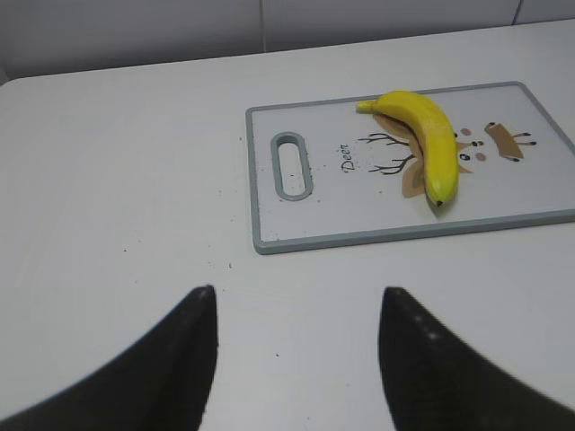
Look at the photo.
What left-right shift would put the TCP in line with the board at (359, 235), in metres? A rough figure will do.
right 0.06m
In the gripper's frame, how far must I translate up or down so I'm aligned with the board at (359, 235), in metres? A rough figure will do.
down 0.11m
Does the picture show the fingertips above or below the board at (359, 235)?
below
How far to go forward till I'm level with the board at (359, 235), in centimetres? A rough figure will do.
28cm
